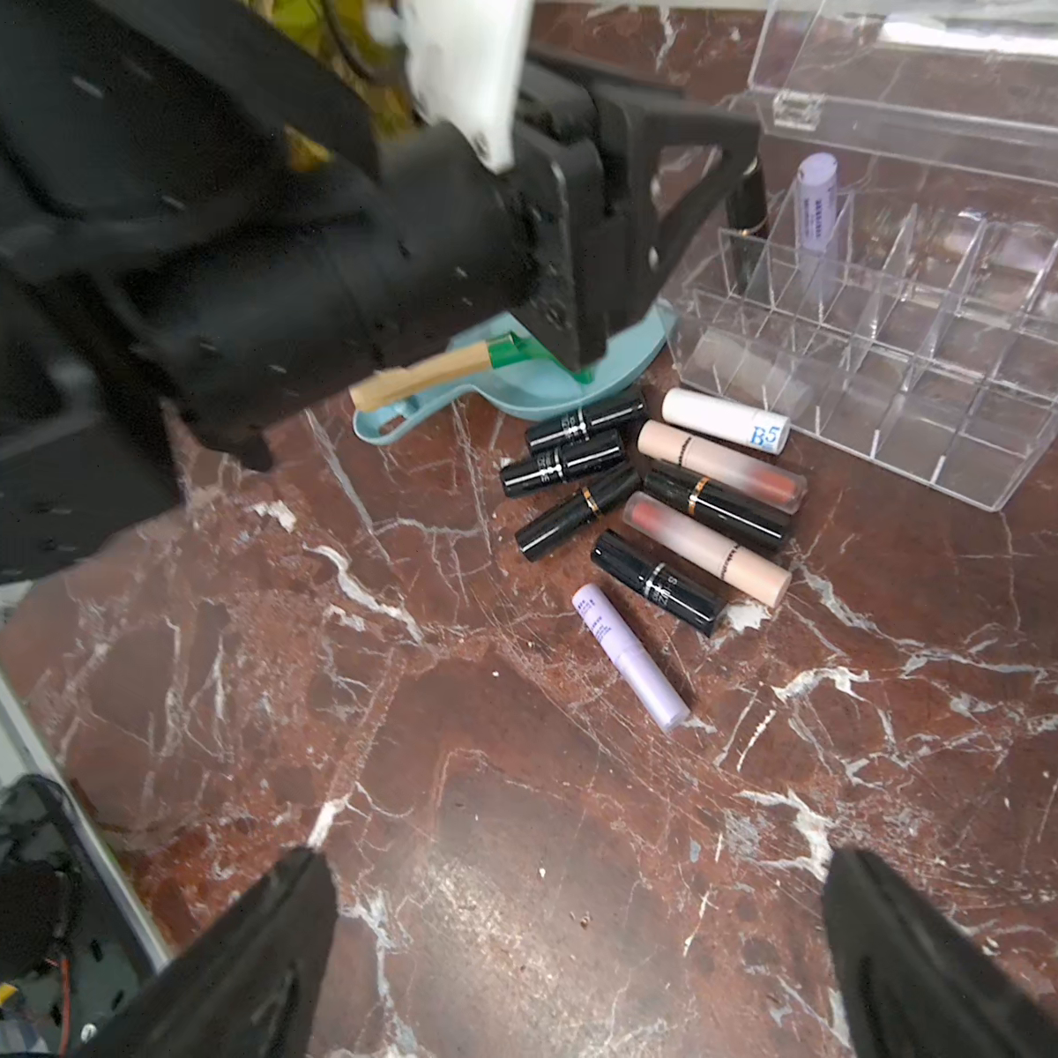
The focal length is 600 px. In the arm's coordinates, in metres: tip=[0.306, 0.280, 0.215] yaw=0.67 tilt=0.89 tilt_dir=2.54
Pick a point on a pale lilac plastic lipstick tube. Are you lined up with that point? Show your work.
Pale lilac plastic lipstick tube: at (615, 637)
Going straight down, the gripper lands at: (733, 812)
Gap right in the image ≈ -0.051 m
Gap up in the image ≈ 0.077 m
Image right, in the arm's axes = (cos(yaw), sin(yaw)) = (cos(0.67), sin(0.67)) = (0.784, 0.621)
Image up, in the arm's axes = (-sin(yaw), cos(yaw)) = (-0.621, 0.784)
Move = gap right * image right + gap up * image up = -0.051 * (0.784, 0.621) + 0.077 * (-0.621, 0.784) = (-0.088, 0.029) m
Goal = tip + move = (0.306, 0.280) + (-0.088, 0.029) = (0.218, 0.309) m
Distance to move = sqrt((-0.088)^2 + 0.029^2) = 0.093 m
Lined up (within 0.02 m)? 0.093 >= 0.02, so no
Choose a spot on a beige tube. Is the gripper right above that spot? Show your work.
Beige tube: at (715, 553)
Going straight down, the gripper lands at: (733, 812)
Gap right in the image ≈ 0.003 m
Gap up in the image ≈ 0.114 m
Image right, in the arm's axes = (cos(yaw), sin(yaw)) = (cos(0.67), sin(0.67)) = (0.784, 0.621)
Image up, in the arm's axes = (-sin(yaw), cos(yaw)) = (-0.621, 0.784)
Move = gap right * image right + gap up * image up = 0.003 * (0.784, 0.621) + 0.114 * (-0.621, 0.784) = (-0.068, 0.091) m
Goal = tip + move = (0.306, 0.280) + (-0.068, 0.091) = (0.238, 0.371) m
Distance to move = sqrt((-0.068)^2 + 0.091^2) = 0.114 m
Lined up (within 0.02 m)? 0.114 >= 0.02, so no
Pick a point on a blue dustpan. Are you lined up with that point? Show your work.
Blue dustpan: at (533, 391)
Going straight down, the gripper lands at: (733, 812)
Gap right in the image ≈ -0.105 m
Gap up in the image ≈ 0.234 m
Image right, in the arm's axes = (cos(yaw), sin(yaw)) = (cos(0.67), sin(0.67)) = (0.784, 0.621)
Image up, in the arm's axes = (-sin(yaw), cos(yaw)) = (-0.621, 0.784)
Move = gap right * image right + gap up * image up = -0.105 * (0.784, 0.621) + 0.234 * (-0.621, 0.784) = (-0.228, 0.118) m
Goal = tip + move = (0.306, 0.280) + (-0.228, 0.118) = (0.078, 0.398) m
Distance to move = sqrt((-0.228)^2 + 0.118^2) = 0.257 m
Lined up (within 0.02 m)? 0.257 >= 0.02, so no
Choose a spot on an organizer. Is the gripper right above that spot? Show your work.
Organizer: at (1021, 130)
Going straight down, the gripper lands at: (733, 812)
Gap right in the image ≈ 0.141 m
Gap up in the image ≈ 0.233 m
Image right, in the arm's axes = (cos(yaw), sin(yaw)) = (cos(0.67), sin(0.67)) = (0.784, 0.621)
Image up, in the arm's axes = (-sin(yaw), cos(yaw)) = (-0.621, 0.784)
Move = gap right * image right + gap up * image up = 0.141 * (0.784, 0.621) + 0.233 * (-0.621, 0.784) = (-0.034, 0.270) m
Goal = tip + move = (0.306, 0.280) + (-0.034, 0.270) = (0.272, 0.550) m
Distance to move = sqrt((-0.034)^2 + 0.270^2) = 0.272 m
Lined up (within 0.02 m)? 0.272 >= 0.02, so no
